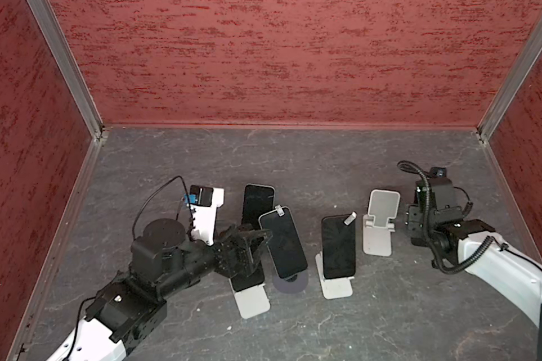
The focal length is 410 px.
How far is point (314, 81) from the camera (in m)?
1.12
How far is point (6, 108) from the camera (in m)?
0.86
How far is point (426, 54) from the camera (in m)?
1.07
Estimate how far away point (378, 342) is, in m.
0.85
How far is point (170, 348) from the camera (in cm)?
83.9
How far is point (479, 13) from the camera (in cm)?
97.8
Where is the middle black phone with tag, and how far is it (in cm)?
(337, 234), 88.7 cm
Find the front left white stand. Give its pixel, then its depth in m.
(251, 301), 0.891 m
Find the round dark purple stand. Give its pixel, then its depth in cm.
(294, 284), 92.6 cm
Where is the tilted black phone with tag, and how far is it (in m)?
(281, 232), 0.852 m
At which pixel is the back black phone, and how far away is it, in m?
(256, 199), 0.945 m
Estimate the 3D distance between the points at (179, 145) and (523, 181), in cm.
96.2
